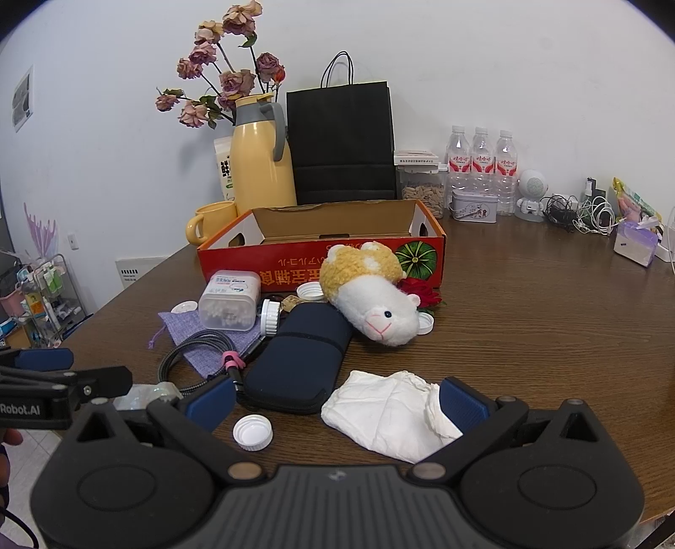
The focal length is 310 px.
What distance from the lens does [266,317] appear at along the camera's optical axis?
308mm

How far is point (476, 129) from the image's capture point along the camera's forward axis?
64.4 cm

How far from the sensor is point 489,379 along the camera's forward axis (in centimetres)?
25.1

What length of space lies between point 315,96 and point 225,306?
0.582 meters

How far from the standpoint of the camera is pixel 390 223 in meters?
0.577

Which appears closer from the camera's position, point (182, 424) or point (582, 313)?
point (182, 424)

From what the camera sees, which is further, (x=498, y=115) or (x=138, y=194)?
(x=138, y=194)

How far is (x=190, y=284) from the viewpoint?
475 millimetres

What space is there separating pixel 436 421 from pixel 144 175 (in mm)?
1210

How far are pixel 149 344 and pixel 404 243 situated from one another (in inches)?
12.74

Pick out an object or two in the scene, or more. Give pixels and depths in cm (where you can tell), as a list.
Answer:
- navy case (299, 359): 25.9 cm
- white cloth (388, 414): 22.0 cm
- open red cardboard box (320, 249)
- plush hamster (371, 291): 28.3 cm

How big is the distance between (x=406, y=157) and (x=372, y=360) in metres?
0.497

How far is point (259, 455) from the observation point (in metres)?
0.205

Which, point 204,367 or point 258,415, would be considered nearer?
point 258,415

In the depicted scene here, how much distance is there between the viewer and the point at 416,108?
669mm

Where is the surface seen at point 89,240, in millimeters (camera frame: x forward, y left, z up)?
(1160, 1231, 315)

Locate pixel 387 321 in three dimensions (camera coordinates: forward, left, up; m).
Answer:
(0.266, -0.041, -0.014)

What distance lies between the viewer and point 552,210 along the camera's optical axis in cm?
64.9
